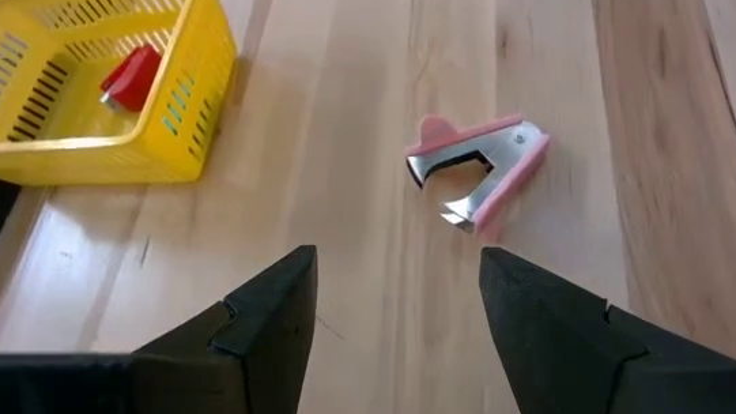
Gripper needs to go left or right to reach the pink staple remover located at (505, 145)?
right

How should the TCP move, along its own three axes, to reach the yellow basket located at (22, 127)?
0.218 meters to the left / 0.006 meters up / 0.168 meters forward

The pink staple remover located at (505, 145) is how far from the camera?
roughly 0.175 meters

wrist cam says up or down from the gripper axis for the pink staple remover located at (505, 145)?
up

